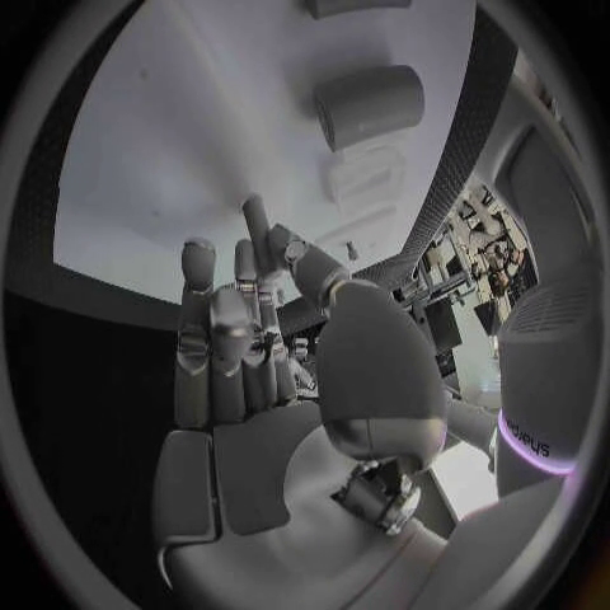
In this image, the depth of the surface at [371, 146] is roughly 4in.
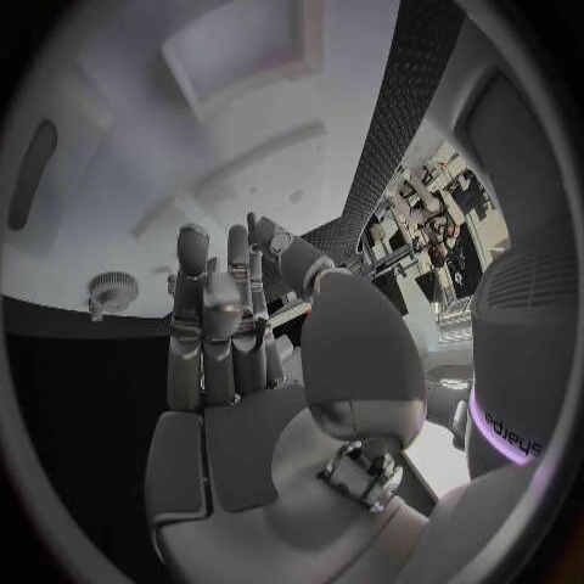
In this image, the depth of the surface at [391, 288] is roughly 47in.
